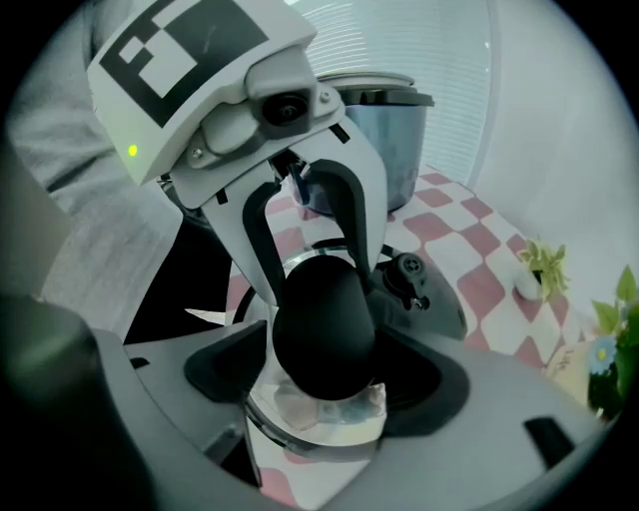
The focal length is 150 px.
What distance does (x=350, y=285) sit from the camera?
0.108 m

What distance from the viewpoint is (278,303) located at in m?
0.103

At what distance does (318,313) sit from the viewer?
9.8cm

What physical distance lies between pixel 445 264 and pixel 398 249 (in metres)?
0.074

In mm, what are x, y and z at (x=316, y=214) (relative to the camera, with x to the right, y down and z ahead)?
(-10, -81, 306)

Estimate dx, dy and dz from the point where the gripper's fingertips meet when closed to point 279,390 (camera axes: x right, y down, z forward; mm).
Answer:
(-36, 89, 14)

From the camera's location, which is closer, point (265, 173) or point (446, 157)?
point (265, 173)

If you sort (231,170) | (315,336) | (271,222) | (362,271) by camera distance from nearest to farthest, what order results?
(231,170) → (315,336) → (362,271) → (271,222)

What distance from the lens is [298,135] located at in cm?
6.6

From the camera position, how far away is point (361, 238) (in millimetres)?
96

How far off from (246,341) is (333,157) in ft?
0.387

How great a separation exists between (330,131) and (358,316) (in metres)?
0.115

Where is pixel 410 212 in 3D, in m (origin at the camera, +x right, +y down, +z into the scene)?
(0.174, -0.080, 0.261)

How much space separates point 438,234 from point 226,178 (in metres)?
0.294

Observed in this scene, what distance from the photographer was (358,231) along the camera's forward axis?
9.5 cm

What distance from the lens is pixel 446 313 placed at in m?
0.109

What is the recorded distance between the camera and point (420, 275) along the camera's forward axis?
0.390ft

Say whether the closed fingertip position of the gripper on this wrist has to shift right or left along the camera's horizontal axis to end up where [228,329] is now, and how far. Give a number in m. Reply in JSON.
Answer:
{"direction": "left", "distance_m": 0.050}

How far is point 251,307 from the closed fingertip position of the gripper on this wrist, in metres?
0.090

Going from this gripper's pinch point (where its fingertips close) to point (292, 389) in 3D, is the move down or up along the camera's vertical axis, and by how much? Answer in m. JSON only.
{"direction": "down", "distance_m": 0.085}

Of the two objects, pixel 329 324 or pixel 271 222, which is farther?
pixel 271 222

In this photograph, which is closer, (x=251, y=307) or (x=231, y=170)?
(x=231, y=170)

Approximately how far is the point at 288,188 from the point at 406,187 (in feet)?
1.011

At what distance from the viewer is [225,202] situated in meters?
0.076

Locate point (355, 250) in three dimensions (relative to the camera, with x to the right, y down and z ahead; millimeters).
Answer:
(25, -2, 105)

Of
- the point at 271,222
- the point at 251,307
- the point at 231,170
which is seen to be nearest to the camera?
the point at 231,170

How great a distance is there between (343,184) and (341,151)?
0.81 inches
